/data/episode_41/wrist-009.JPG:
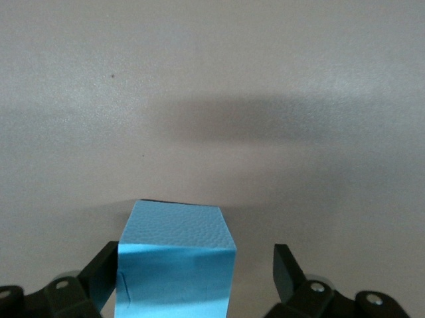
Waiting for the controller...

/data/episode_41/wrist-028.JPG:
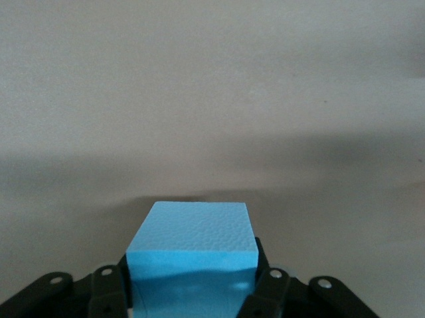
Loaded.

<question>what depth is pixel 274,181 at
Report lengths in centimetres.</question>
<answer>~22.5 cm</answer>
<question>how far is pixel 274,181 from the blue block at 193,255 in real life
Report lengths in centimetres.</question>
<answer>~12.5 cm</answer>
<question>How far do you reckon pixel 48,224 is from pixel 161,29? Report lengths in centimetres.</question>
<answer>~17.6 cm</answer>
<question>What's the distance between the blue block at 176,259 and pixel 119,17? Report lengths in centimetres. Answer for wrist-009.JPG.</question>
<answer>~14.5 cm</answer>
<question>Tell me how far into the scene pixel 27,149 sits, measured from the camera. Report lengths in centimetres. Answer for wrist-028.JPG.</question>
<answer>~19.1 cm</answer>
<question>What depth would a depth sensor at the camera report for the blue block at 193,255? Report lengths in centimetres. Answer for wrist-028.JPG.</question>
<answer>~11.9 cm</answer>
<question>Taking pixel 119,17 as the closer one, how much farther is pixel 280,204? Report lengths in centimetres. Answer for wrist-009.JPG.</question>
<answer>~3.2 cm</answer>
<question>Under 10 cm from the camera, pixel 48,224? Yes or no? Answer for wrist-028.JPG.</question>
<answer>No</answer>
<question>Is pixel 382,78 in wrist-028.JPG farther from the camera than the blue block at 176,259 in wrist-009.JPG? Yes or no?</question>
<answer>Yes</answer>
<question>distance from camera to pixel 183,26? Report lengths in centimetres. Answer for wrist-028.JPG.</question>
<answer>~19.3 cm</answer>
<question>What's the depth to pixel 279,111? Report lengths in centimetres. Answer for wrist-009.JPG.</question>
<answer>~17.5 cm</answer>
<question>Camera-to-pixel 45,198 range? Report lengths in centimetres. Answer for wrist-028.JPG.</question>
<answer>~19.9 cm</answer>
